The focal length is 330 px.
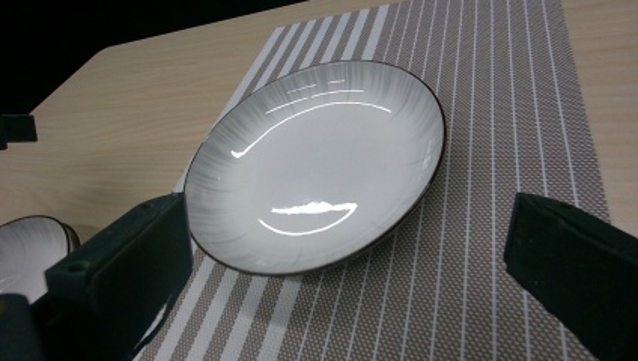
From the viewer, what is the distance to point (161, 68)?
474 millimetres

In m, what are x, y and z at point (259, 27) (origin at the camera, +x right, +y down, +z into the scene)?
(-0.079, -0.211, 0.446)

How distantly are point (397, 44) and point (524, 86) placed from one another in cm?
12.3

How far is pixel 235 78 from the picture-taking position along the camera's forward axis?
37.7cm

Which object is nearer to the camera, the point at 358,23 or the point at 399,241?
the point at 399,241

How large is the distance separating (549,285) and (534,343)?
0.304ft

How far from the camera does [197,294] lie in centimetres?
21.4

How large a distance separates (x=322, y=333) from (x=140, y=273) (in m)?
0.130

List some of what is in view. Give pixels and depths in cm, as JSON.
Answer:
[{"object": "placemat", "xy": [498, 122], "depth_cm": 21.6}, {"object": "plate", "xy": [316, 167], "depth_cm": 24.6}]

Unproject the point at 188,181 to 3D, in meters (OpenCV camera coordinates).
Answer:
(-0.092, 0.000, 0.233)

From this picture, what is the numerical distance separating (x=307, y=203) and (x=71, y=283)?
17.8 cm

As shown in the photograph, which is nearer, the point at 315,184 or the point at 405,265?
the point at 405,265

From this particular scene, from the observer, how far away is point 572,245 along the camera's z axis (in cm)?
6.7

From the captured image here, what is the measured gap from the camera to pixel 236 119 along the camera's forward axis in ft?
0.886

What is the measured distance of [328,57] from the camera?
33.5 cm

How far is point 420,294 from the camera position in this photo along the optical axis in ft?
0.557

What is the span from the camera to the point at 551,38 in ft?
0.807

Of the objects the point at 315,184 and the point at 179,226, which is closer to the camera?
the point at 179,226
